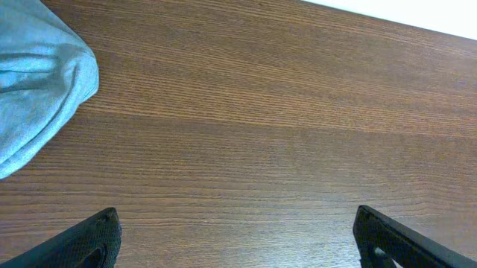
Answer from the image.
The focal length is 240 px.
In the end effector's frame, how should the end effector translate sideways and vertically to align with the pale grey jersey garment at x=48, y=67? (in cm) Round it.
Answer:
Move the gripper 16 centimetres left and 3 centimetres up.
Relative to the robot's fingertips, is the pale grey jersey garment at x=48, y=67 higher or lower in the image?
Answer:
In the image, the pale grey jersey garment at x=48, y=67 appears higher than the robot's fingertips.
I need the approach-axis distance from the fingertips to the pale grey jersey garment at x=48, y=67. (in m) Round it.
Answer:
0.13 metres in the pointing direction.
